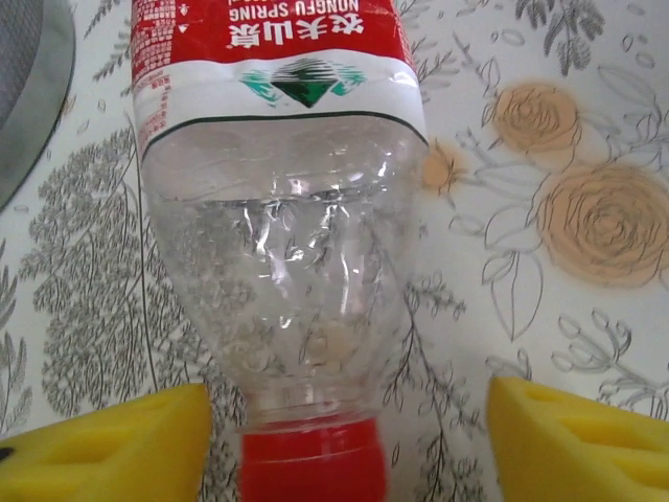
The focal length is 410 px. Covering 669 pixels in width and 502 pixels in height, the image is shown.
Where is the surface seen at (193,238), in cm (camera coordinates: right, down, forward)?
(-3.4, -0.3, 9.5)

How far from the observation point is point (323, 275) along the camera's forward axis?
0.296 feet

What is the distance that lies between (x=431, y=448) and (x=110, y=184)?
14.9cm

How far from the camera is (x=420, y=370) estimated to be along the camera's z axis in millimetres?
116

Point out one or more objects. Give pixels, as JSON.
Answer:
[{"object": "clear plastic bottle", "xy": [283, 263]}]

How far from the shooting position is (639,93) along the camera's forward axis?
129 millimetres

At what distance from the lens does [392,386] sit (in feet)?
0.381

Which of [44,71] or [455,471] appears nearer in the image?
[455,471]

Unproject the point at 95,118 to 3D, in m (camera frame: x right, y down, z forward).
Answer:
(-0.104, -0.057, 0.173)

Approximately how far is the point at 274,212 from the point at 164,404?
4.5 centimetres

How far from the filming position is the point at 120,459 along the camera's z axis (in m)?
0.062

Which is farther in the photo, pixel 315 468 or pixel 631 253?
pixel 631 253

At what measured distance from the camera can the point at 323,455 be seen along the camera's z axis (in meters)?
0.077

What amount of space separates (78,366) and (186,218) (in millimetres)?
82

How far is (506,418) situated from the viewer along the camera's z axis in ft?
0.269

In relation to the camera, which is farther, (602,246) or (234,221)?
(602,246)

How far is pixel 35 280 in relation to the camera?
152 mm

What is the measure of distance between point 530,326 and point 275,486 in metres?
0.079
